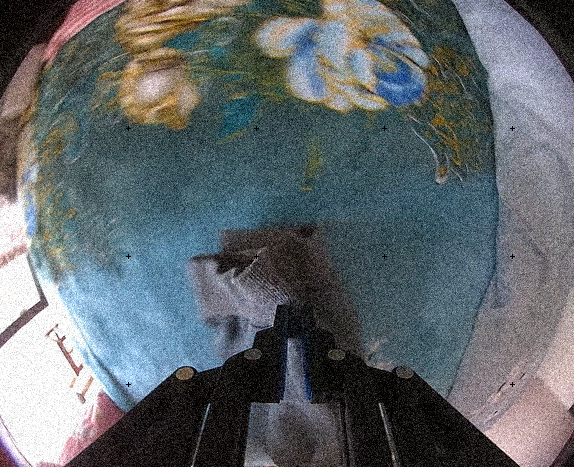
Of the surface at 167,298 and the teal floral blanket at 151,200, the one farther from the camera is the surface at 167,298.
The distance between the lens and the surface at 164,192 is 20.6 cm.
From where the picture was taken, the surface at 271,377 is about 6.8 cm away.
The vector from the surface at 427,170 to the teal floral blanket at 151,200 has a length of 33.3 cm.
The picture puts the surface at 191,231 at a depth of 22.1 cm.
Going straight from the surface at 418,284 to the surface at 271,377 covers 28.0 cm.
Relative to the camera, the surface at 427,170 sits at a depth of 22.3 cm.
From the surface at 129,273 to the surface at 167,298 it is 6.2 cm.
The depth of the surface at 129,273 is 22.5 cm.
